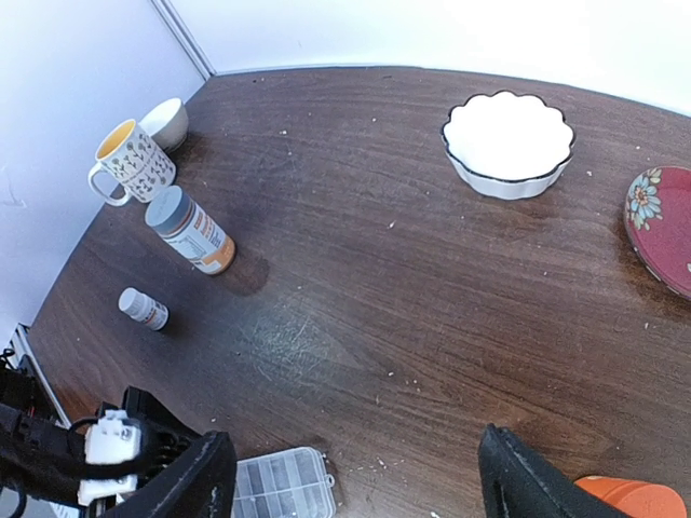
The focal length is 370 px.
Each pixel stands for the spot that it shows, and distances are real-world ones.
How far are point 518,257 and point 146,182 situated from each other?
0.53m

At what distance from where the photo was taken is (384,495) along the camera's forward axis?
9.61 inches

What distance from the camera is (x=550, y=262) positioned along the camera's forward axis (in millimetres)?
299

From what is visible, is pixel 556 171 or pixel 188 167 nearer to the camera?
pixel 556 171

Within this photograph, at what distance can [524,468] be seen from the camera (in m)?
0.07

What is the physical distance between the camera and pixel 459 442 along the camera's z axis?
250 millimetres

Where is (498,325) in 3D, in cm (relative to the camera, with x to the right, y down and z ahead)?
(12.4, 5.8, 28.7)

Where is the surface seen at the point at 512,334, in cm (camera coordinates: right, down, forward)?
(13.4, 6.4, 28.0)

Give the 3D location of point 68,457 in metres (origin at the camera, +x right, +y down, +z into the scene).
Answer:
(-0.178, 0.126, 0.159)

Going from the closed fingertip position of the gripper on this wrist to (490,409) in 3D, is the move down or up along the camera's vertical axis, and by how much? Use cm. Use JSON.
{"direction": "down", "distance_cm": 6.5}

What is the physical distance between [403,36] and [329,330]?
0.46 meters

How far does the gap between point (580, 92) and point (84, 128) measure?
865mm

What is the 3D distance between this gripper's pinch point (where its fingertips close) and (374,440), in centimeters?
20.3

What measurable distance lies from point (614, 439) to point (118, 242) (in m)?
0.69

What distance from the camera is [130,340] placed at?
1.336 feet

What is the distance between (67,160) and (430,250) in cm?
69.8

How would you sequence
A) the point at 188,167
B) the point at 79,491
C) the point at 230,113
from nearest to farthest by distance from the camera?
1. the point at 79,491
2. the point at 188,167
3. the point at 230,113

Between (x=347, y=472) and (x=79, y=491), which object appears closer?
(x=79, y=491)

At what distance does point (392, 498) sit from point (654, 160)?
1.438ft

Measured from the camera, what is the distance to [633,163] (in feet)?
1.04

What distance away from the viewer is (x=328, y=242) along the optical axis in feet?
1.27

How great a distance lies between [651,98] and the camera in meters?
0.35

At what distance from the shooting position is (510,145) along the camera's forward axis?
365 mm

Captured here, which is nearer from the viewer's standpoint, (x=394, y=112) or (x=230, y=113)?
(x=394, y=112)

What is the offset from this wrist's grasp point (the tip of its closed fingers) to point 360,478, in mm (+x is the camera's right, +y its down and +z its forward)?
(6, 124, 165)

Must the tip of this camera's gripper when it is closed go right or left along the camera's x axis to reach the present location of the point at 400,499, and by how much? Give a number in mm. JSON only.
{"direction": "right", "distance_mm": 36}

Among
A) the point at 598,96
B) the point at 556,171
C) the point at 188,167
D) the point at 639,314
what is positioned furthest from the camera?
the point at 188,167
